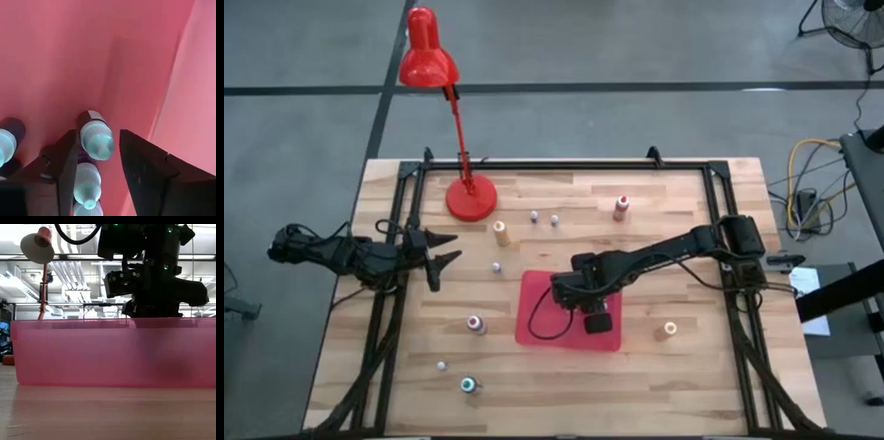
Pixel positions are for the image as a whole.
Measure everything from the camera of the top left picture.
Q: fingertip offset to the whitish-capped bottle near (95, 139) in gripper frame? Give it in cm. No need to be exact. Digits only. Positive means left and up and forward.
1, 1, -1
